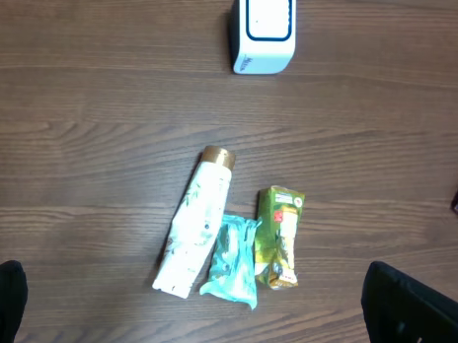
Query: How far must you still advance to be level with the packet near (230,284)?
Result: Approx. 24.2 centimetres
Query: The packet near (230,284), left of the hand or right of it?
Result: Right
